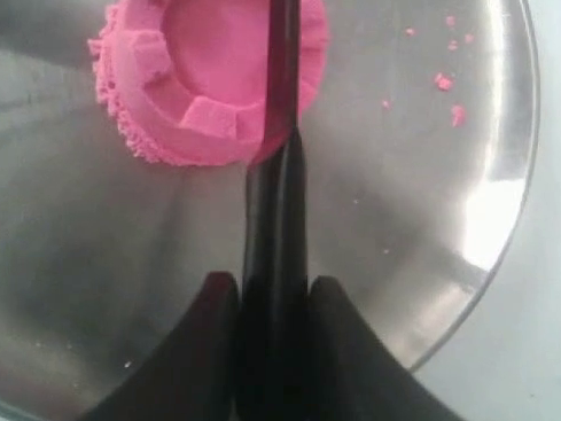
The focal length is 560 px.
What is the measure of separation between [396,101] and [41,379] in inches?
6.26

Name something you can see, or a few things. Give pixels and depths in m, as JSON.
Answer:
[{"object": "black knife", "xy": [278, 209], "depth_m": 0.122}, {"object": "steel plate", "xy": [487, 221], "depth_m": 0.229}]

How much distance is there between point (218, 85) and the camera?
16.6 cm

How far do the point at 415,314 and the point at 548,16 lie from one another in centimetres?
16.1

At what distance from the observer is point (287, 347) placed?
0.372ft

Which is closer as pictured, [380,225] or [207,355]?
[207,355]

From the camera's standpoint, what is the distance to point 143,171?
0.625 ft

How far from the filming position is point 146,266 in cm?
18.7

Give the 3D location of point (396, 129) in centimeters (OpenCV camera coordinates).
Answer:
(4.6, -3.2, 22.3)

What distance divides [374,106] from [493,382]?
4.72 inches

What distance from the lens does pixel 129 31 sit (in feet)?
0.51

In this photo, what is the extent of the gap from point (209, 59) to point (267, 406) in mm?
100

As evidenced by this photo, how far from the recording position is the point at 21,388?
0.17 meters

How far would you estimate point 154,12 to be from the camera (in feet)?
0.51

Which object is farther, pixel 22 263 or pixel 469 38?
pixel 469 38

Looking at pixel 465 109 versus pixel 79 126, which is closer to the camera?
pixel 79 126

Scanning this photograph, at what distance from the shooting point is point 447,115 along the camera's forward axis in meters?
0.23

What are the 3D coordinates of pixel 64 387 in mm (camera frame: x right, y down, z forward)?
(-64, 52, 171)
